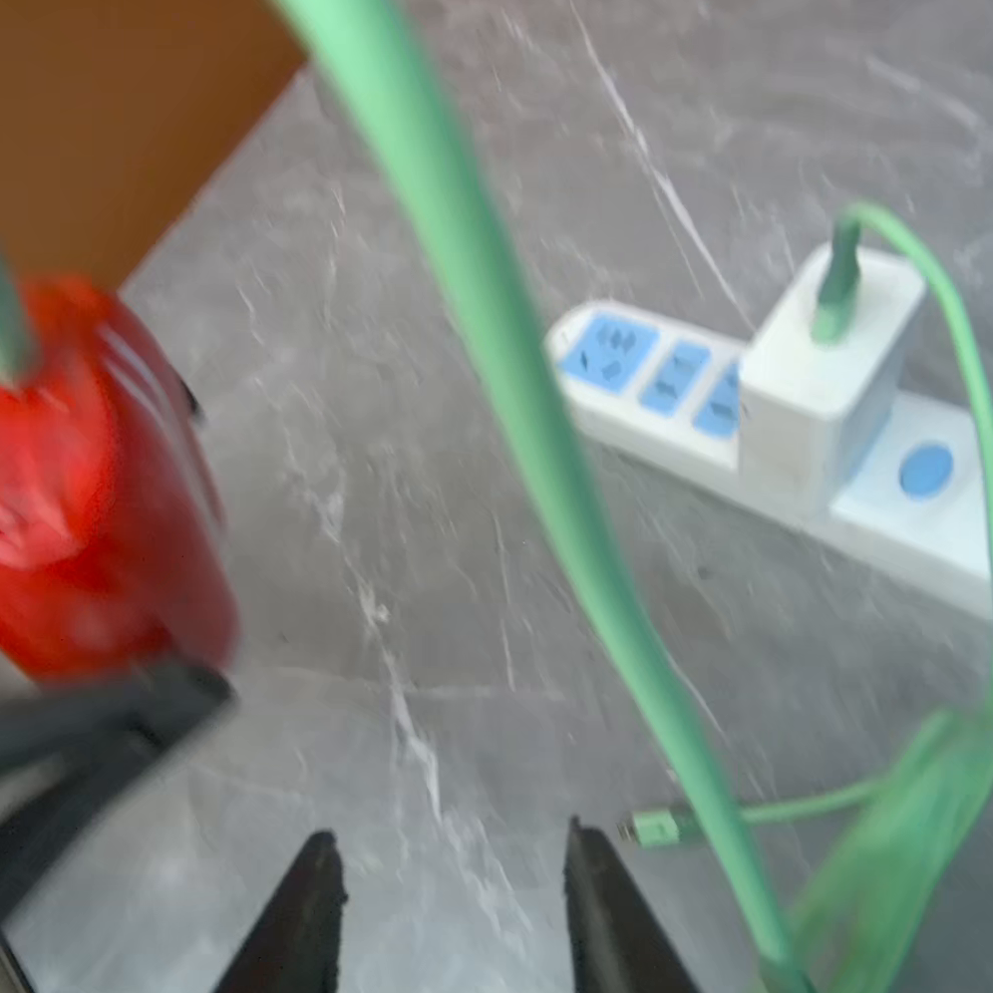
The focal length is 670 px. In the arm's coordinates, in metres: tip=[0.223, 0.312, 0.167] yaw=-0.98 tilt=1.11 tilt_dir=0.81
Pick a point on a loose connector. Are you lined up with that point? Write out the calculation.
Loose connector: at (657, 827)
Where the gripper would land, going straight down: (648, 934)
Offset right in the image: about 0.008 m
Offset up in the image: about 0.027 m
Image right, in the arm's axes = (cos(yaw), sin(yaw)) = (cos(-0.98), sin(-0.98)) = (0.557, -0.830)
Image up, in the arm's axes = (-sin(yaw), cos(yaw)) = (0.830, 0.557)
Move = offset right * image right + offset up * image up = 0.008 * (0.557, -0.830) + 0.027 * (0.830, 0.557) = (0.027, 0.008) m
New position = tip + move = (0.223, 0.312) + (0.027, 0.008) = (0.250, 0.320) m
Length of the move = sqrt(0.027^2 + 0.008^2) = 0.028 m
Lined up (within 0.02 m)? 0.028 >= 0.02, so no
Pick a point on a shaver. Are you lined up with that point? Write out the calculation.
Shaver: at (67, 503)
Where the gripper would land, going straight down: (648, 934)
Offset right in the image: about -0.029 m
Offset up in the image: about 0.032 m
Image right, in the arm's axes = (cos(yaw), sin(yaw)) = (cos(-0.98), sin(-0.98)) = (0.557, -0.830)
Image up, in the arm's axes = (-sin(yaw), cos(yaw)) = (0.830, 0.557)
Move = offset right * image right + offset up * image up = -0.029 * (0.557, -0.830) + 0.032 * (0.830, 0.557) = (0.010, 0.042) m
New position = tip + move = (0.223, 0.312) + (0.010, 0.042) = (0.233, 0.354) m
Length of the move = sqrt(0.010^2 + 0.042^2) = 0.043 m
Lined up (within 0.02 m)? 0.043 >= 0.02, so no
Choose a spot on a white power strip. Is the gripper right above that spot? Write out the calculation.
White power strip: at (657, 379)
Where the gripper would land, going straight down: (648, 934)
Offset right in the image: about 0.037 m
Offset up in the image: about 0.177 m
Image right, in the arm's axes = (cos(yaw), sin(yaw)) = (cos(-0.98), sin(-0.98)) = (0.557, -0.830)
Image up, in the arm's axes = (-sin(yaw), cos(yaw)) = (0.830, 0.557)
Move = offset right * image right + offset up * image up = 0.037 * (0.557, -0.830) + 0.177 * (0.830, 0.557) = (0.168, 0.068) m
New position = tip + move = (0.223, 0.312) + (0.168, 0.068) = (0.391, 0.380) m
Length of the move = sqrt(0.168^2 + 0.068^2) = 0.181 m
Lined up (within 0.02 m)? 0.181 >= 0.02, so no
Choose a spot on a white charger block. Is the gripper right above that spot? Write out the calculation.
White charger block: at (828, 368)
Where the gripper would land, going straight down: (648, 934)
Offset right in the image: about 0.082 m
Offset up in the image: about 0.119 m
Image right, in the arm's axes = (cos(yaw), sin(yaw)) = (cos(-0.98), sin(-0.98)) = (0.557, -0.830)
Image up, in the arm's axes = (-sin(yaw), cos(yaw)) = (0.830, 0.557)
Move = offset right * image right + offset up * image up = 0.082 * (0.557, -0.830) + 0.119 * (0.830, 0.557) = (0.144, -0.002) m
New position = tip + move = (0.223, 0.312) + (0.144, -0.002) = (0.367, 0.310) m
Length of the move = sqrt(0.144^2 + (-0.002)^2) = 0.144 m
Lined up (within 0.02 m)? 0.144 >= 0.02, so no
